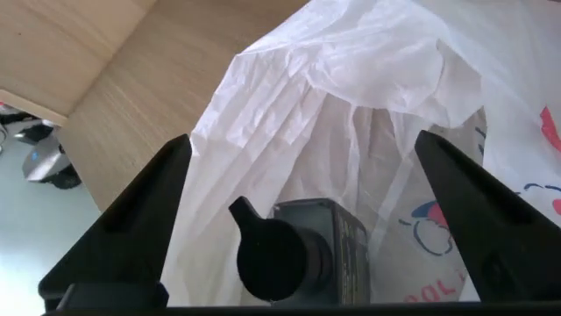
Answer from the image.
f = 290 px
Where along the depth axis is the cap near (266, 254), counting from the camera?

10.7 cm

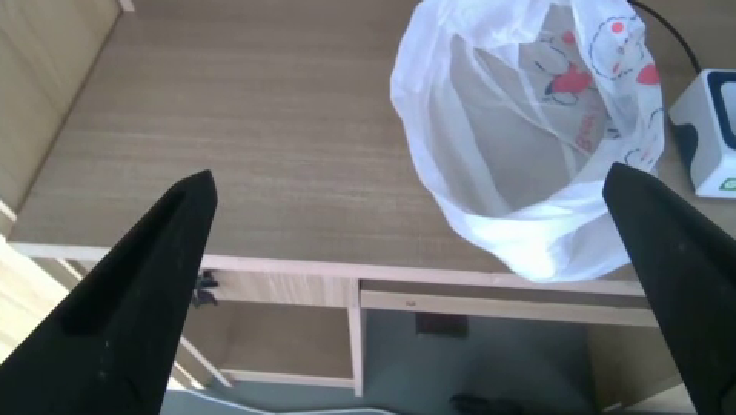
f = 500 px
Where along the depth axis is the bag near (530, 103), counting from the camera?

54.1 cm

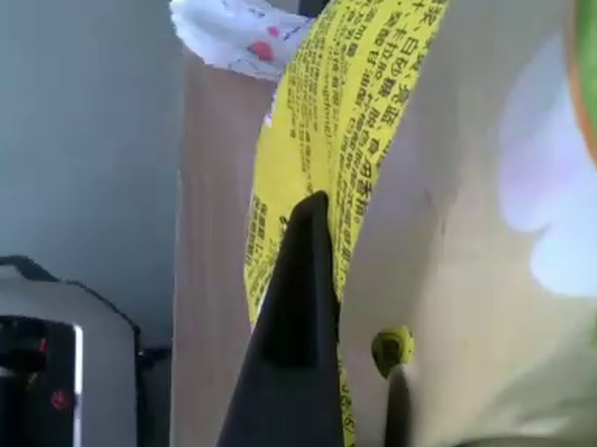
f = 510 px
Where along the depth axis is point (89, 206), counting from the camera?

126.0 cm

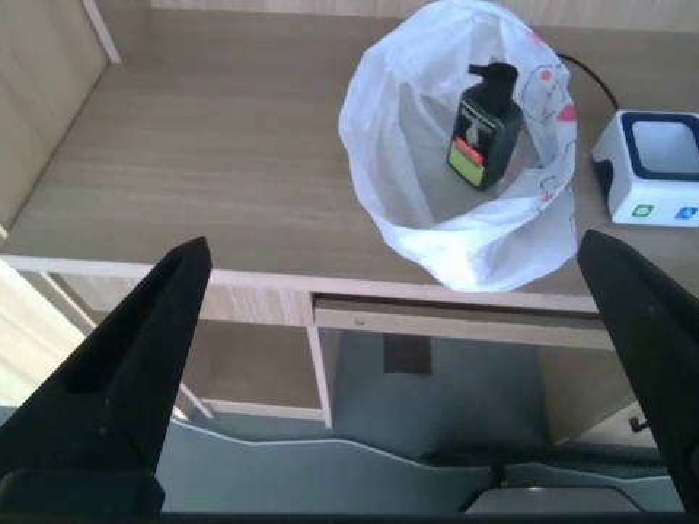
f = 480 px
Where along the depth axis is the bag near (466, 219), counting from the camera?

40.5 cm

